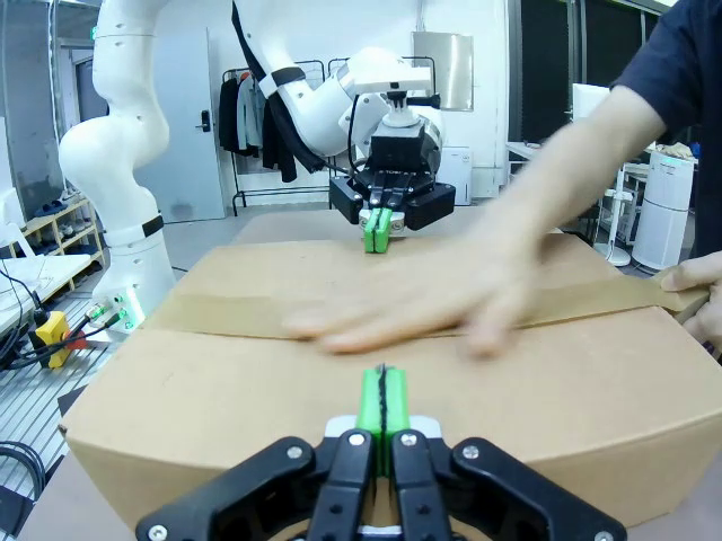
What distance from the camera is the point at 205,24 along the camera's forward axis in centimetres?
324.1

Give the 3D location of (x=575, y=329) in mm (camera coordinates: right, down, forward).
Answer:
(125, 28, 212)

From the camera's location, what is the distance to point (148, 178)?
11.802 feet

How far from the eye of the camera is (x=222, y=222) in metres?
3.71

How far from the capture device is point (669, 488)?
0.16m

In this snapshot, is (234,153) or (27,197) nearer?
(27,197)

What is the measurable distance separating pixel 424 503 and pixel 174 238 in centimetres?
374.8

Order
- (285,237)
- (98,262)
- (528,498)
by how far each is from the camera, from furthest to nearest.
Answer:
(98,262) → (285,237) → (528,498)

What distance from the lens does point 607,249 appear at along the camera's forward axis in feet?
8.42

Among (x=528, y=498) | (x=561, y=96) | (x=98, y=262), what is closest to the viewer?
(x=528, y=498)

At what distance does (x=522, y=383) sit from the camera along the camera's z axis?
17.5 cm

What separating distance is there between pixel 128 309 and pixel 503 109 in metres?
4.03

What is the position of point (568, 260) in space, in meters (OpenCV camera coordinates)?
(0.171, -0.017, 0.306)

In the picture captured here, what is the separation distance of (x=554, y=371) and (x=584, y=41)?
4.85 m

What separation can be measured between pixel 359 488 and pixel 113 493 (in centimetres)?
14.8

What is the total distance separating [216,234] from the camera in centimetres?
336.2

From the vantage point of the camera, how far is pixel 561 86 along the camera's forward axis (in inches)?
144.47

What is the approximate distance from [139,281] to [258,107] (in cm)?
331.1

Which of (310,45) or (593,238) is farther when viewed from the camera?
(310,45)

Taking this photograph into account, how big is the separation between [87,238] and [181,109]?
147.4 centimetres

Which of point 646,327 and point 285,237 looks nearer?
point 646,327

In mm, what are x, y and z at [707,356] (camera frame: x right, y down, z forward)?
(200, 44, 168)

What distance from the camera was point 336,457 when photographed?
0.10 meters
